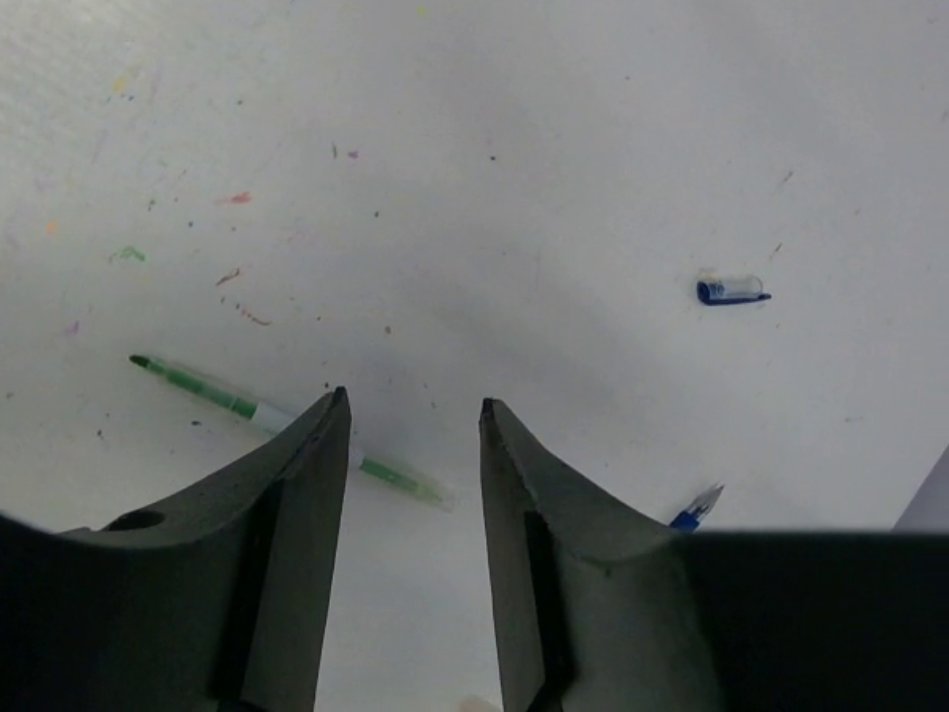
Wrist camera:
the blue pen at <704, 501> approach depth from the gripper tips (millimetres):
70
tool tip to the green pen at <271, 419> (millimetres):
104
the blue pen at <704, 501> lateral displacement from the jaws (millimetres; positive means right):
+154
